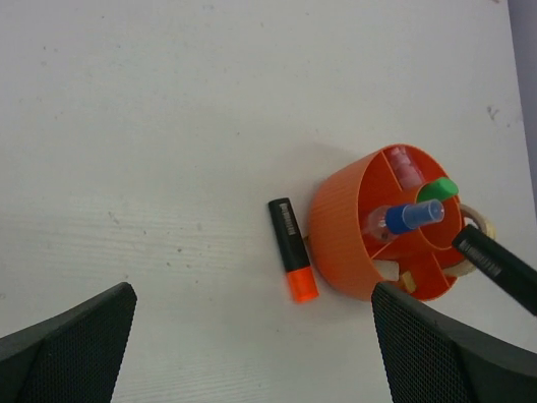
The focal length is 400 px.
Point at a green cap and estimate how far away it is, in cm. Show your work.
Pixel: (441, 188)
Endpoints: (417, 199), (454, 183)
Apparent size = √((454 − 417)² + (199 − 183)²) = 40 px
True size ≈ 3.5 cm
Distance = focal length × true size / apparent size = 400 × 3.5 / 40 = 35.0 cm
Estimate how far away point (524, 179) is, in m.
0.668
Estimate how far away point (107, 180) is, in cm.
32.7
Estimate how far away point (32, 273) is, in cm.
29.0
